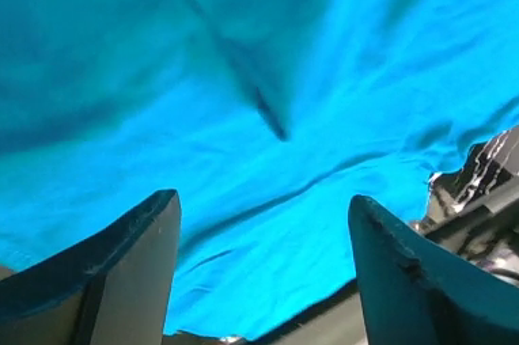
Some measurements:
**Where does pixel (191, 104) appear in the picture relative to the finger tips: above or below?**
Pixel (191, 104) appears above the finger tips in the picture.

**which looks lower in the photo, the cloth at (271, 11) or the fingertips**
The fingertips are lower in the photo.

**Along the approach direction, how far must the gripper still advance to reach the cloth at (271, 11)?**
Looks like 0.052 meters.

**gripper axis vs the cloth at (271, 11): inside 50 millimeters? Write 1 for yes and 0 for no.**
1

